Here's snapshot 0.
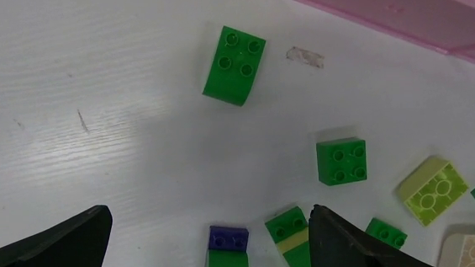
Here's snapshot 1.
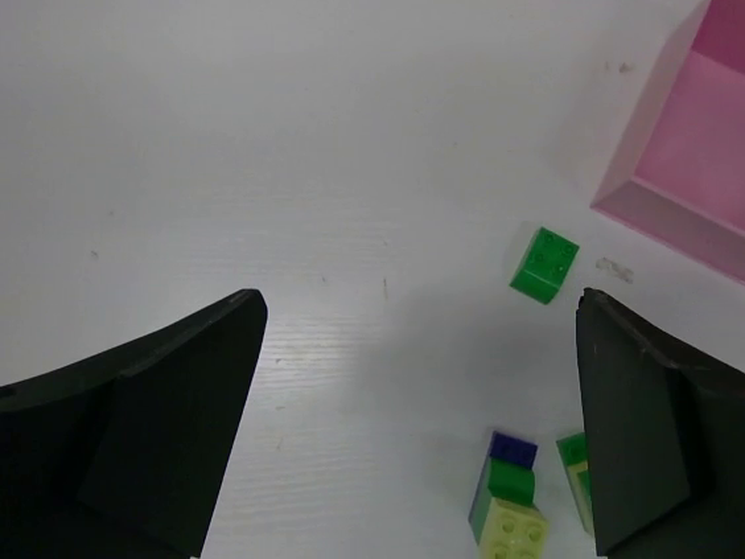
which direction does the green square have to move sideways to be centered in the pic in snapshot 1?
left
